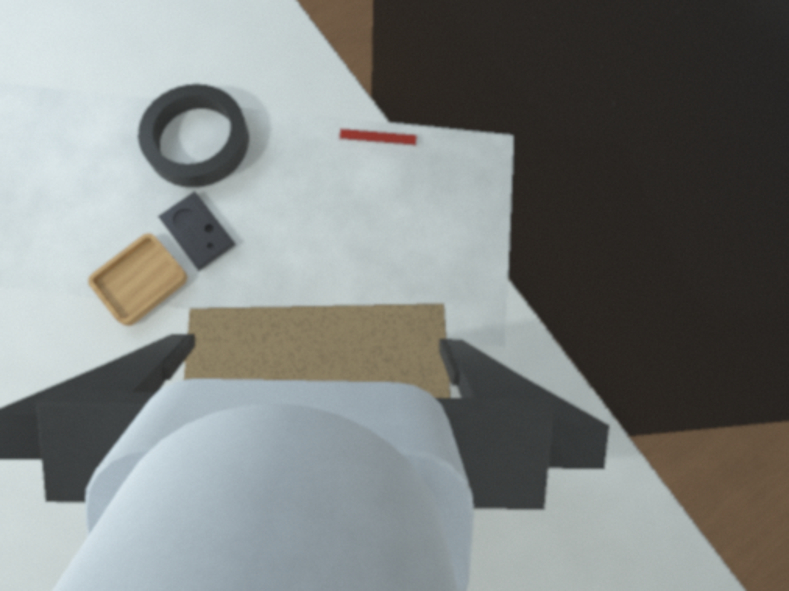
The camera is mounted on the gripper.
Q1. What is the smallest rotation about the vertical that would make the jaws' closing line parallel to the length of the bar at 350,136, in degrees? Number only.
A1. 5

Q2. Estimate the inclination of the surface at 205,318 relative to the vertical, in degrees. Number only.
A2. 90

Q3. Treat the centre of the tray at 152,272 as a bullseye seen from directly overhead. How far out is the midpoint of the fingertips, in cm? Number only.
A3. 23.2

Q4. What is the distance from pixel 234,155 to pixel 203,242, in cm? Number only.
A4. 9.0

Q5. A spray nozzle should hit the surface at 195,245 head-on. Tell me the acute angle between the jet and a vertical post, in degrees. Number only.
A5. 0

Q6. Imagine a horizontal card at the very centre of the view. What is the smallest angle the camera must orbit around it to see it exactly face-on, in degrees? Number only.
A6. 16

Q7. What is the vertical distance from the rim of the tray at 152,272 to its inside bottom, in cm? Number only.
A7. 0.8

